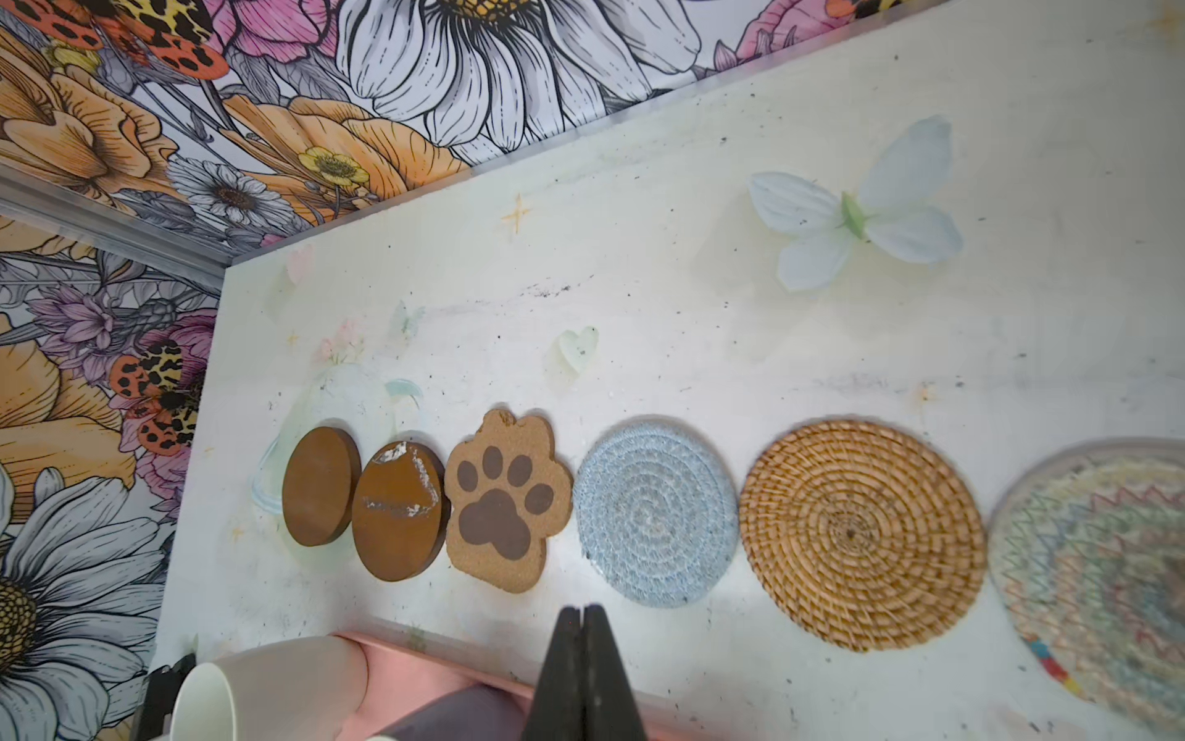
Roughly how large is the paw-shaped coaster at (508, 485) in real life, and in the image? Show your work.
Real size ≈ 12.3 cm
Edges: (470, 574), (540, 417)
Apparent size = √((540 - 470)² + (574 - 417)²) = 172 px
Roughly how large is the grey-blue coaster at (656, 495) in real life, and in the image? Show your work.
Real size ≈ 10.2 cm
Edges: (601, 572), (713, 452)
Apparent size = √((713 - 601)² + (572 - 452)²) = 164 px
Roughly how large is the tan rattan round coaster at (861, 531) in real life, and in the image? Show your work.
Real size ≈ 10.7 cm
Edges: (785, 611), (940, 457)
Apparent size = √((940 - 785)² + (611 - 457)²) = 218 px
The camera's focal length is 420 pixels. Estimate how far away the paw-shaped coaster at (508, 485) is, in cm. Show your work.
Depth = focal length × real size / apparent size = 420 × 12.3 / 172 = 30.0 cm
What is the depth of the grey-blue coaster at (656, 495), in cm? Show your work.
Depth = focal length × real size / apparent size = 420 × 10.2 / 164 = 26.1 cm
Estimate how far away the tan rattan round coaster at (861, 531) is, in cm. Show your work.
Depth = focal length × real size / apparent size = 420 × 10.7 / 218 = 20.6 cm
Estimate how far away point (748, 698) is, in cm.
22.8
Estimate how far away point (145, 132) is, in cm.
41.0
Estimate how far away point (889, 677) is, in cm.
20.3
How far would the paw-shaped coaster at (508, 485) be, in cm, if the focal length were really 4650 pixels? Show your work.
Depth = focal length × real size / apparent size = 4650 × 12.3 / 172 = 332.5 cm
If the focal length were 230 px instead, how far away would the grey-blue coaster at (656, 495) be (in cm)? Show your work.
Depth = focal length × real size / apparent size = 230 × 10.2 / 164 = 14.3 cm
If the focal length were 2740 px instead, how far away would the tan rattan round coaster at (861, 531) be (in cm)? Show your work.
Depth = focal length × real size / apparent size = 2740 × 10.7 / 218 = 134.5 cm
